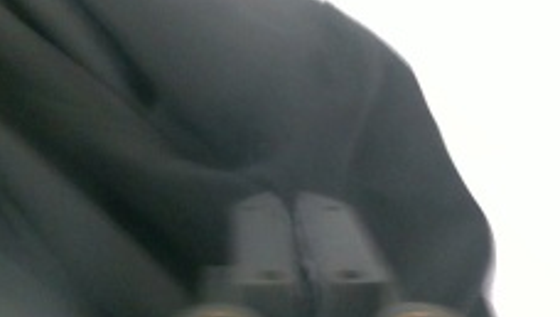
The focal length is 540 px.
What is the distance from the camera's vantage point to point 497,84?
0.684 ft

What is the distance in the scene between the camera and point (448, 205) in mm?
154

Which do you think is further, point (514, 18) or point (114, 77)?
point (514, 18)

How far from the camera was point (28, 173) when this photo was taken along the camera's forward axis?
5.83 inches

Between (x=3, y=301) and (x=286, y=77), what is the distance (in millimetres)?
101

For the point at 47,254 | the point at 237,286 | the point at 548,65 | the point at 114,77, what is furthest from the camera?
the point at 548,65

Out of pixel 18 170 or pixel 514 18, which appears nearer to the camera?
pixel 18 170

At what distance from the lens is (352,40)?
0.18m

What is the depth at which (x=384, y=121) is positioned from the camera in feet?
0.55

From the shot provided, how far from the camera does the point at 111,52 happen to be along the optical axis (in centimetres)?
17.2

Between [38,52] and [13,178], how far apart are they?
4.6cm

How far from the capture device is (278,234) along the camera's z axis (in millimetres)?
93

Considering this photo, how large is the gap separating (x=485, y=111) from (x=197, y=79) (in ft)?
0.35

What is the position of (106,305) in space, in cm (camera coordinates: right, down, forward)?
(-4.3, 3.7, 12.7)

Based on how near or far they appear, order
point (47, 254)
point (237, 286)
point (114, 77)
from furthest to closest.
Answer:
point (114, 77)
point (47, 254)
point (237, 286)

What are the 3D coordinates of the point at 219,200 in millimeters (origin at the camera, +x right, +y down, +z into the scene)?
(-16, 11, 135)

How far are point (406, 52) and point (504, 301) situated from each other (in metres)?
0.11

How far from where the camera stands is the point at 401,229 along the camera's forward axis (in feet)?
0.49

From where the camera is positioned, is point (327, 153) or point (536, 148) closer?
point (327, 153)

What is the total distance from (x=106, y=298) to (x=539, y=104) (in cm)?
16.3

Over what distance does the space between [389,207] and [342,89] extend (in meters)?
0.04

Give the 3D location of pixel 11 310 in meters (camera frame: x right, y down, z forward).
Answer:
(-0.066, 0.037, 0.124)

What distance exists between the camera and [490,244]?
0.15 metres
